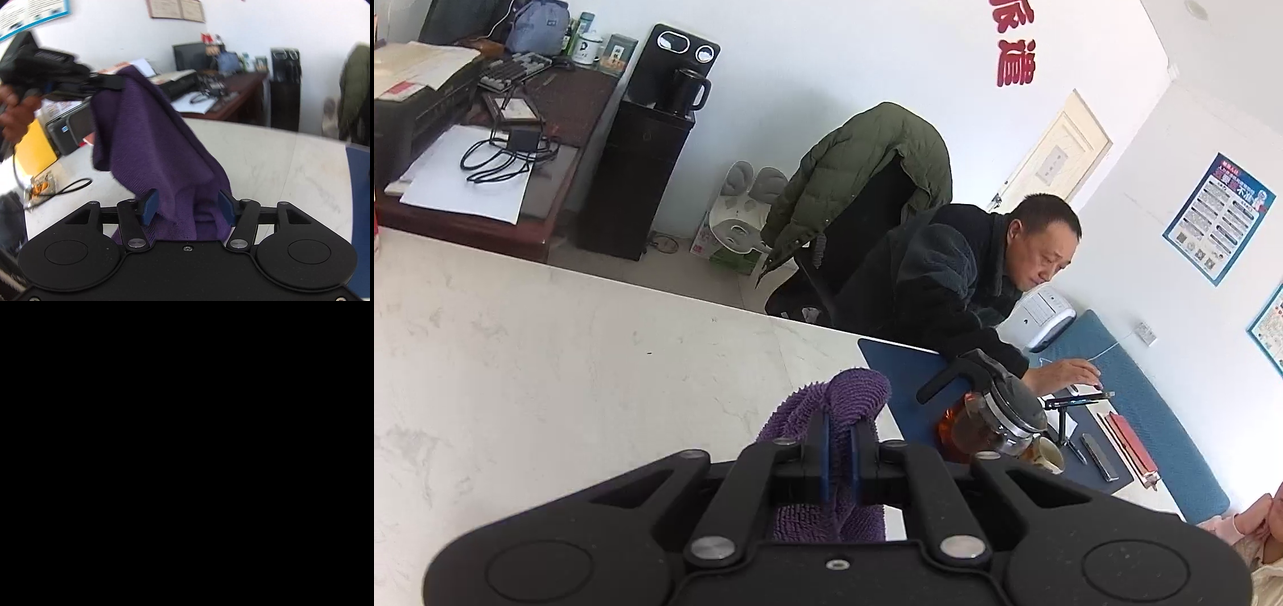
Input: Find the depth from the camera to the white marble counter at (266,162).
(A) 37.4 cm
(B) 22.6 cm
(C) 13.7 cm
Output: (A) 37.4 cm
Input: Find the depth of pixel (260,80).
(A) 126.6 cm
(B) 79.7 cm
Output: (A) 126.6 cm
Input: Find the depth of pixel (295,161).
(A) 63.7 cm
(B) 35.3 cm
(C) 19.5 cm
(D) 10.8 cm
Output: (B) 35.3 cm
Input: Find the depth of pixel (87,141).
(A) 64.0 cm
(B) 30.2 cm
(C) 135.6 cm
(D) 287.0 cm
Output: (A) 64.0 cm
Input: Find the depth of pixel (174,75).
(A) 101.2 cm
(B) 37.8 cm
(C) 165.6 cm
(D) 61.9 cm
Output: (A) 101.2 cm
